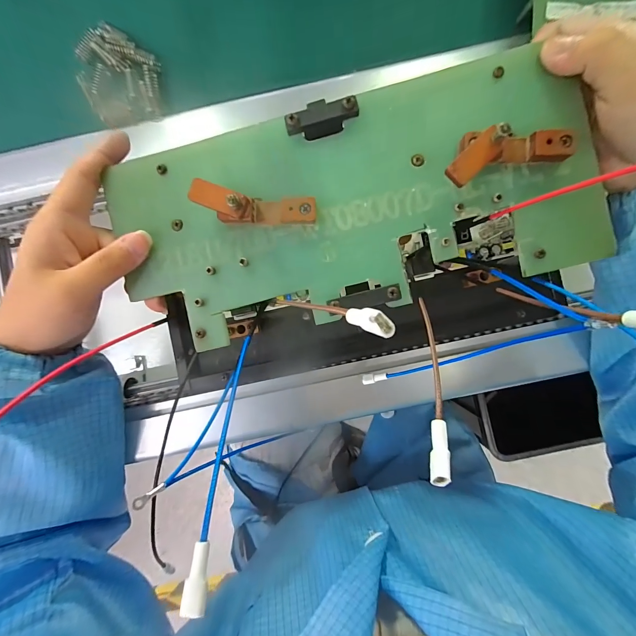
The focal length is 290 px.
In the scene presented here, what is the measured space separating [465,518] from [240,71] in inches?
19.11

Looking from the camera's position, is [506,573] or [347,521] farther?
[347,521]

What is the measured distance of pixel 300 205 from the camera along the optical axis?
17.6 centimetres

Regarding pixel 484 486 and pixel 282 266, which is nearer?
pixel 282 266

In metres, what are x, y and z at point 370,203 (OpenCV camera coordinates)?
(0.033, -0.071, 0.183)

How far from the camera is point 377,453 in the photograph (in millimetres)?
396

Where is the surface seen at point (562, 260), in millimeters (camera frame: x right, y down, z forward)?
(143, -34, 172)

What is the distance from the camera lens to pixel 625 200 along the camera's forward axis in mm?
192

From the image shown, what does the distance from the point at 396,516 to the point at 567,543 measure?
0.124 meters

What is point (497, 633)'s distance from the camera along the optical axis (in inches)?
5.76

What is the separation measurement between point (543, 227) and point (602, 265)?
6.8cm

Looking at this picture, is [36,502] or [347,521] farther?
[347,521]

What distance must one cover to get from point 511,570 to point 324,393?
0.317 meters

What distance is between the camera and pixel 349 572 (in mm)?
196

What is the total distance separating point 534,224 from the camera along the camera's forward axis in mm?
174

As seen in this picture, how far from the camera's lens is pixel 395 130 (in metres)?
0.182

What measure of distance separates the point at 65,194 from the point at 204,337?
0.116 meters

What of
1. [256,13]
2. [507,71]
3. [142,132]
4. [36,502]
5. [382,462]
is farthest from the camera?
[382,462]

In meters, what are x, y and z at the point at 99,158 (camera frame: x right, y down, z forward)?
(-0.140, -0.103, 0.189)

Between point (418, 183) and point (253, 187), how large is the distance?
0.339ft

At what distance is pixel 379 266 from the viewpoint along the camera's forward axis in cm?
18.4

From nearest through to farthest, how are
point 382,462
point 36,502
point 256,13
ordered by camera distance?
point 36,502, point 256,13, point 382,462

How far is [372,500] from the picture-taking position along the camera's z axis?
0.291 metres
